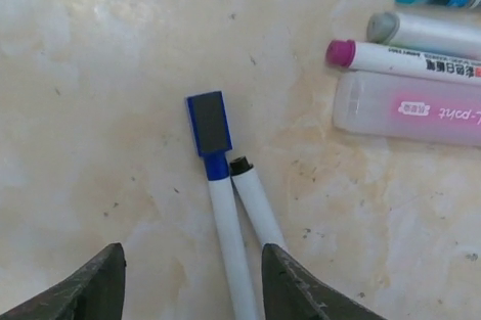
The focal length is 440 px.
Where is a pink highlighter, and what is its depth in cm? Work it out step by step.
Location: (426, 110)
Edges: (446, 143), (453, 84)
Size in pixels = √((453 - 446)² + (143 - 84)²) = 59 px
Actual size ≈ 2.3 cm
Depth = focal length × actual size / size in pixels = 440 × 2.3 / 59 = 17.2 cm
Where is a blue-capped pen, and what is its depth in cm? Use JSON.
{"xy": [206, 105], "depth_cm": 16.2}
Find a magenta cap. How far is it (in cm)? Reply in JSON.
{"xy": [341, 47], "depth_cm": 16.8}
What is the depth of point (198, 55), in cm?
17.0
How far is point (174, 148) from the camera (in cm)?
17.6
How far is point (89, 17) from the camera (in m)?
0.162
